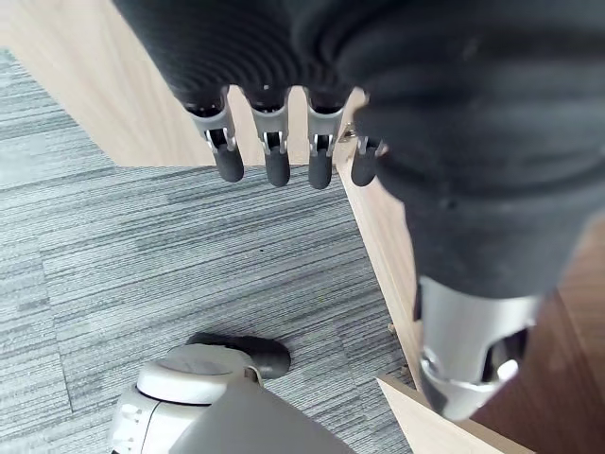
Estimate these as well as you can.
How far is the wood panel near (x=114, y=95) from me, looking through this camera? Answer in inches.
13.2 inches
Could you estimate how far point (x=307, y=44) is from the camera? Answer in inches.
2.1 inches
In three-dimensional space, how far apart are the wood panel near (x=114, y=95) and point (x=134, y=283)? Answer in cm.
32.4 centimetres
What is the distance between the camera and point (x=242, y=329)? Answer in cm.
53.9 centimetres
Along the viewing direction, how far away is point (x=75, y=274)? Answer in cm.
50.4 centimetres
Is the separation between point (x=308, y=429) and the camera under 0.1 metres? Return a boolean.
false
